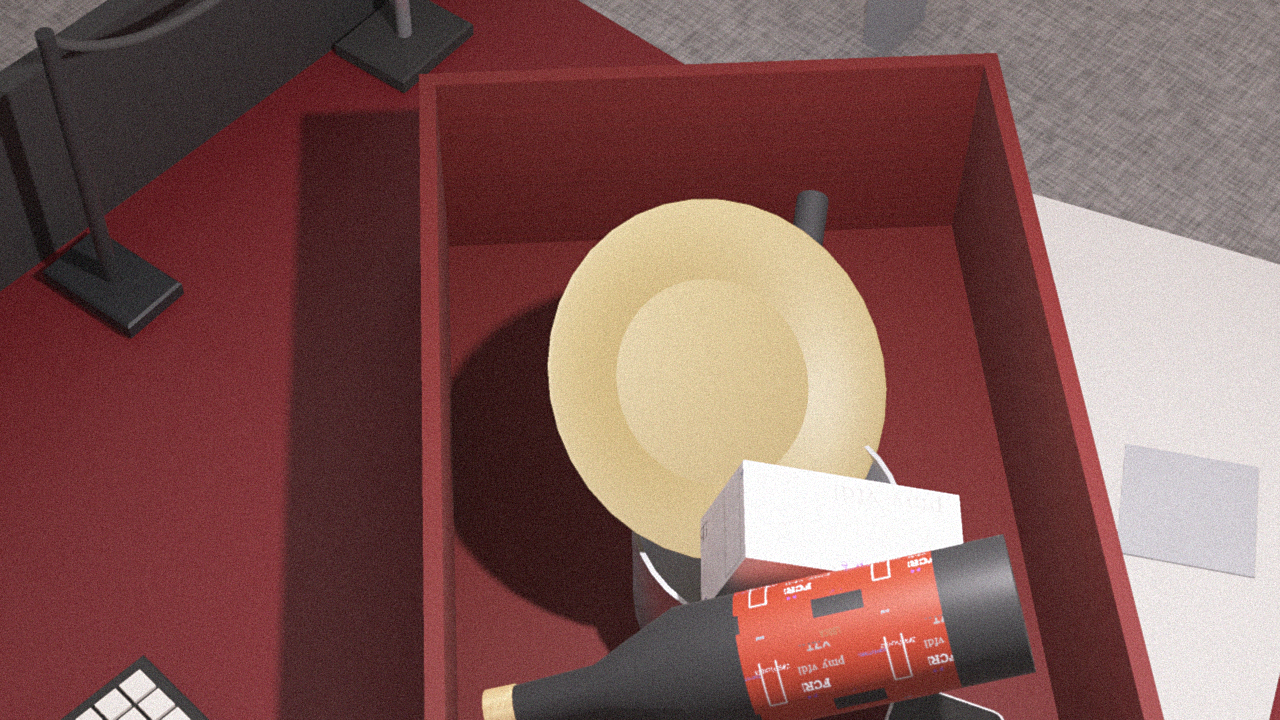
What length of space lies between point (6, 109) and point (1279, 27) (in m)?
1.940

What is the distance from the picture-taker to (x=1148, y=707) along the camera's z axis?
3.756 feet

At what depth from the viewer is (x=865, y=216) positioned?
61.75 inches

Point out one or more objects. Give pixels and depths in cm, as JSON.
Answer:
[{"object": "tile", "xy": [1188, 510], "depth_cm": 142.8}]

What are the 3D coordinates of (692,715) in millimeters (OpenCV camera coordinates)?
(28, 191, 1131)

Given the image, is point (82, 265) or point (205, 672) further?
point (82, 265)

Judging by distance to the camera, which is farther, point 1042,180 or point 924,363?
point 1042,180

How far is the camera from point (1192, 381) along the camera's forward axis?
1.500m

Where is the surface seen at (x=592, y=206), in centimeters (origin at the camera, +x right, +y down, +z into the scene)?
(-3.5, -11.2, 153.8)

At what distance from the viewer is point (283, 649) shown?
1.353 metres

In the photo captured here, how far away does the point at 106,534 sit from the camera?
4.607 ft

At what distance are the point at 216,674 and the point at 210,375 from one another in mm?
243

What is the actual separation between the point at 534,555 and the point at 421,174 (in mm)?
263

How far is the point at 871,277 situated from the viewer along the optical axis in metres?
1.550

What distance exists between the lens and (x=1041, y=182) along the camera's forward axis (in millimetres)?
2665

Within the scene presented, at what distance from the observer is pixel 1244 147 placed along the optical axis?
2.709m

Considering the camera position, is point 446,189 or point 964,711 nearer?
point 964,711

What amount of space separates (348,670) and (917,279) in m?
0.512
